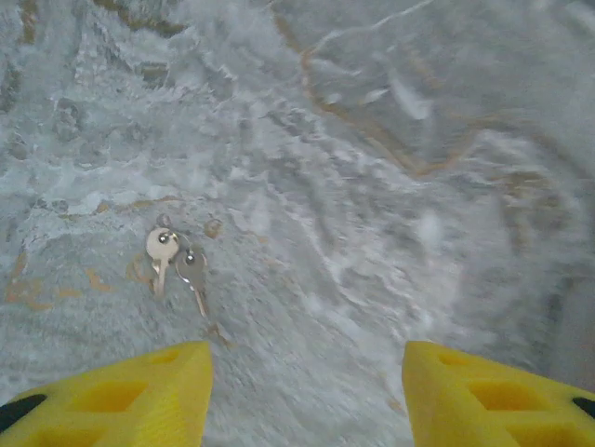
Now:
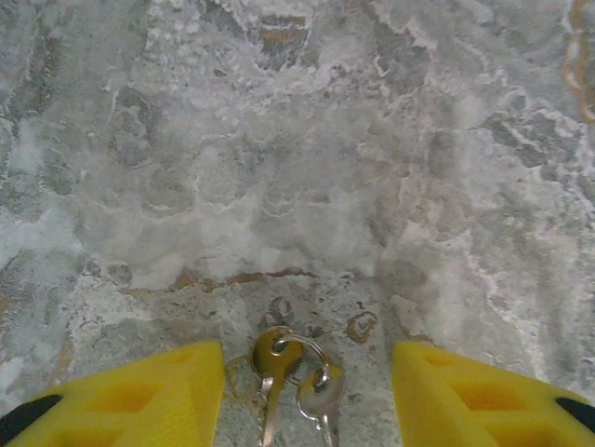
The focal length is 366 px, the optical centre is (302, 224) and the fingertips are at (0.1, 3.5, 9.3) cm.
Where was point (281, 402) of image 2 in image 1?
[167, 277]
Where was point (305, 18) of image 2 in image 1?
[166, 63]
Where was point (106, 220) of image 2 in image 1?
[50, 173]
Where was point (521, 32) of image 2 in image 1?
[279, 71]
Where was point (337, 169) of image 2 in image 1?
[190, 141]
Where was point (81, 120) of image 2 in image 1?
[34, 116]
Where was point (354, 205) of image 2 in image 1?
[201, 159]
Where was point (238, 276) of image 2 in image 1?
[136, 202]
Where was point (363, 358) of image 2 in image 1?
[215, 247]
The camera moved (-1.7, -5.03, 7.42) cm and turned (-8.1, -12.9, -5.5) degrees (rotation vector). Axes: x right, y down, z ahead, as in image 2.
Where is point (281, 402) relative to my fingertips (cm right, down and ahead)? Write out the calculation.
Same point in image 1: (167, 277)
Lens distortion: small
With the camera's turn undone = (167, 277) rotated by (8.1, 12.9, 5.5) degrees = (254, 215)
Shift in y = 215 - 402 = -187 px
Pixels from centre = 215 - 224 = -9 px
Depth = (focal length × move down - pixels from centre × move ahead) / shift = (366 × (-5.03) - (-9) × 7.42) / (-187) = (-1840.98 - (-66.78)) / (-187) = -1774.2 / (-187) = 9.5 cm
Right of the camera = (x - centre x) × depth / focal length = (281 - 302) × 9.5 / 366 = -0.5 cm
Down from the camera = (y - centre y) × depth / focal length = (402 - 224) × 9.5 / 366 = 4.6 cm
Offset = (right, down, depth) - fingertips = (-0.5, 4.6, 9.5) - (0.1, 3.5, 9.3) = (-0.6, 1.1, 0.2) cm
Between the fingers? maybe
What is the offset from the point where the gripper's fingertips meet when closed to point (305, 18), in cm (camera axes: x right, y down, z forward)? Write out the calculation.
Same point in image 1: (166, 63)
Lens distortion: small, but the shift is too small to rely on once the turn is undone
Estimated depth ≈ 8.4 cm
Right of the camera = (x - centre x) × depth / focal length = (305 - 302) × 8.4 / 366 = 0.1 cm
Down from the camera = (y - centre y) × depth / focal length = (18 - 224) × 8.4 / 366 = -4.7 cm
Offset = (right, down, depth) - fingertips = (0.1, -4.7, 8.4) - (0.1, 3.5, 9.3) = (0.0, -8.2, -0.9) cm
Between the fingers? no
